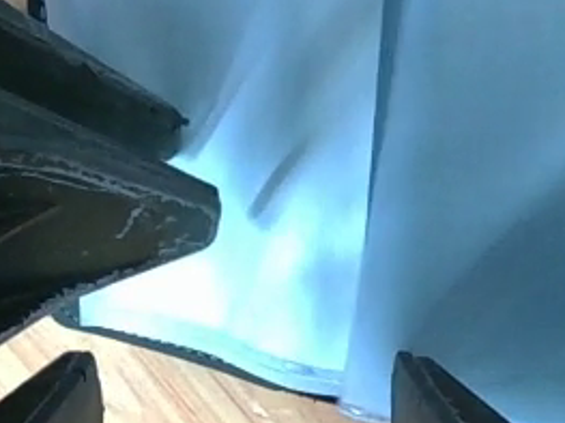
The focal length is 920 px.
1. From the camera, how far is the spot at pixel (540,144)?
Measured from the camera, the spot at pixel (540,144) is 0.137 m away.
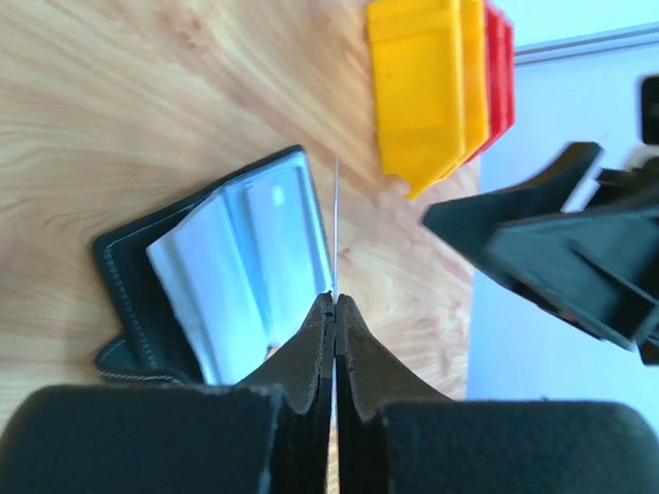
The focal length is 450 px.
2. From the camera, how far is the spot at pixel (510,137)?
Measured from the camera, the spot at pixel (510,137) is 0.872 m away.
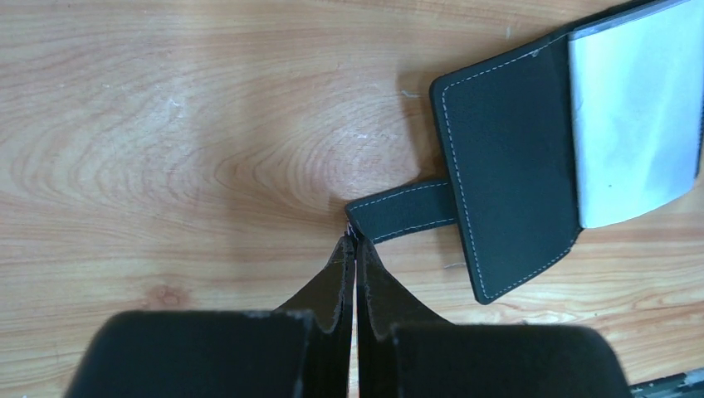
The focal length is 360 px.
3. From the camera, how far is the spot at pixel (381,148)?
Measured from the camera, the spot at pixel (381,148) is 0.148 m away.
